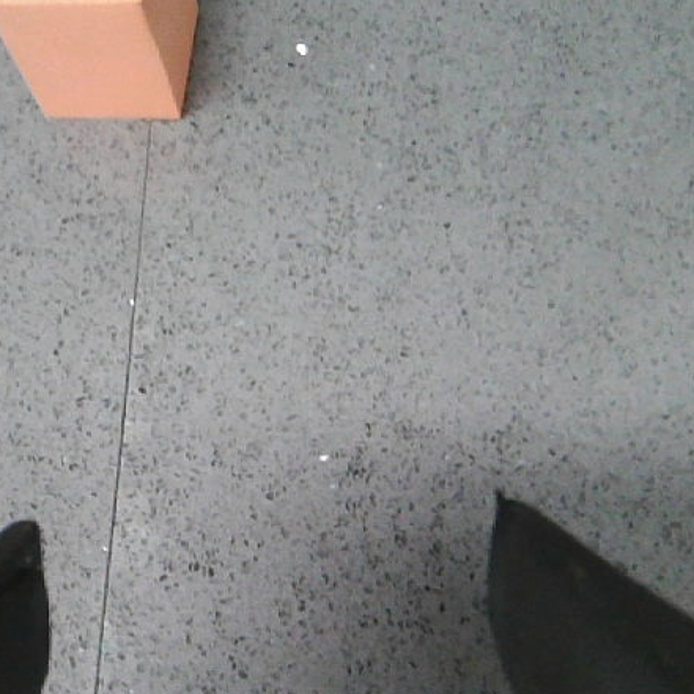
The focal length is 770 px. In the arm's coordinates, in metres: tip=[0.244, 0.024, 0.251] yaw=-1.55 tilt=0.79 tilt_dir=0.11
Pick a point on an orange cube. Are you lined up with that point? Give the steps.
Orange cube: pixel (88, 51)
Where the gripper would land if lowered straight down: (315, 643)
Error right in the picture ≈ -0.075 m
Error up in the picture ≈ 0.215 m
Picture right, in the arm's axes = (cos(yaw), sin(yaw)) = (cos(-1.55), sin(-1.55)) = (0.021, -1.000)
Picture up, in the arm's axes = (-sin(yaw), cos(yaw)) = (1.000, 0.021)
Move = error right × picture right + error up × picture up = -0.075 × (0.021, -1.000) + 0.215 × (1.000, 0.021) = (0.213, 0.080) m
New position = tip + move = (0.244, 0.024) + (0.213, 0.080) = (0.457, 0.104) m
Length of the move = √(0.213² + 0.080²) = 0.228 m
Lined up (within 0.02 m)? 0.228 ≥ 0.02, so no
